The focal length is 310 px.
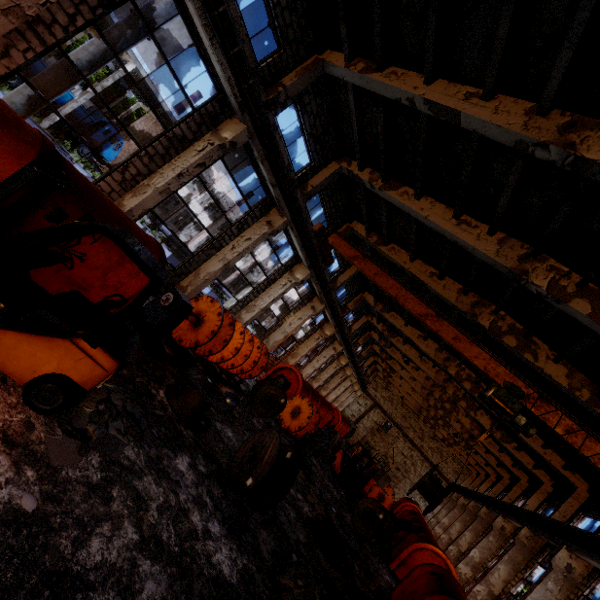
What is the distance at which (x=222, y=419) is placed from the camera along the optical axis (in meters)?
9.62

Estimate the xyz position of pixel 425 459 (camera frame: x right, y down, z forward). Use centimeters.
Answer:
(1711, 2173, 4263)

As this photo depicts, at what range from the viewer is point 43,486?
3.53 meters

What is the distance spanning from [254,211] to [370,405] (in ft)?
136

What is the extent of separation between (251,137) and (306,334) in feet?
55.8

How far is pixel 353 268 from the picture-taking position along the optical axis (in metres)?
22.0

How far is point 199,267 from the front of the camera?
13682mm

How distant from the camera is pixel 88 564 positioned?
334 cm

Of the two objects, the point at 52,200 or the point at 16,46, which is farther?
the point at 16,46

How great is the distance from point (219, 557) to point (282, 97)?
12.3m

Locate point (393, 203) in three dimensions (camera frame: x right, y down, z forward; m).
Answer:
(3.91, -4.05, 13.02)

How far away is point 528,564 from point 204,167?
24.4m

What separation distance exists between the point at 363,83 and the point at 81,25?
7523 mm

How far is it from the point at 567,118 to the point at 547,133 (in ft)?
2.03

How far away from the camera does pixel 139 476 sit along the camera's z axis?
4.93 metres

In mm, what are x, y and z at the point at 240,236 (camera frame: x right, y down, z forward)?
(-2654, -2835, 13886)

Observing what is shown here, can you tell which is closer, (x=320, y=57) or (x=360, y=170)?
(x=320, y=57)

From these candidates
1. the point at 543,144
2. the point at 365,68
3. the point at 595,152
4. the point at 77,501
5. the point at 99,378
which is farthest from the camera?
the point at 365,68

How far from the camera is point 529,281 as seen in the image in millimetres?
9829

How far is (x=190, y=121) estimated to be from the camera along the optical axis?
970 centimetres

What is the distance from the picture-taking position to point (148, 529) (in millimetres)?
4327

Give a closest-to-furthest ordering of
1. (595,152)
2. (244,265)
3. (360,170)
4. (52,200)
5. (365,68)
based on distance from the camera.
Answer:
1. (52,200)
2. (595,152)
3. (365,68)
4. (360,170)
5. (244,265)
